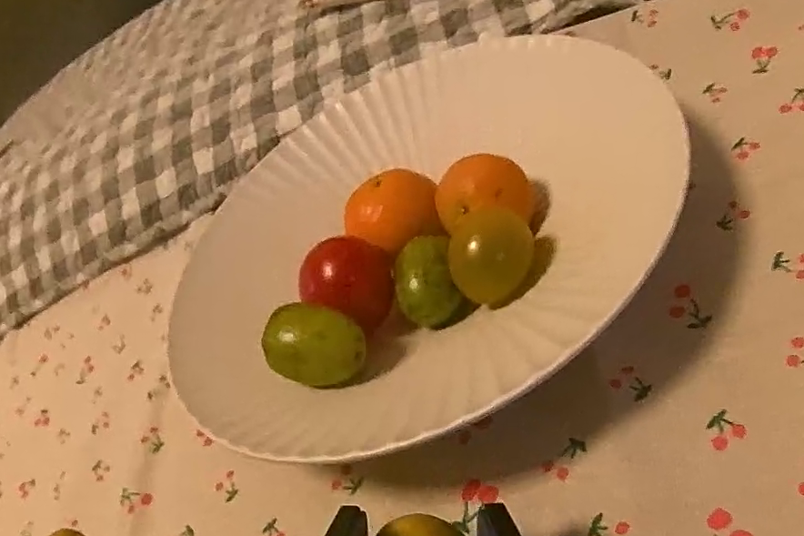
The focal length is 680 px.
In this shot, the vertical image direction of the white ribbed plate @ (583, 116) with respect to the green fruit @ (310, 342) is up.
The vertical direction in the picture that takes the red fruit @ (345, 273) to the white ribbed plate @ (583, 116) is up.
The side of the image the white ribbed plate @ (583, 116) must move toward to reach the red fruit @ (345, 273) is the left.
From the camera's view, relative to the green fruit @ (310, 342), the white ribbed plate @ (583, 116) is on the right.
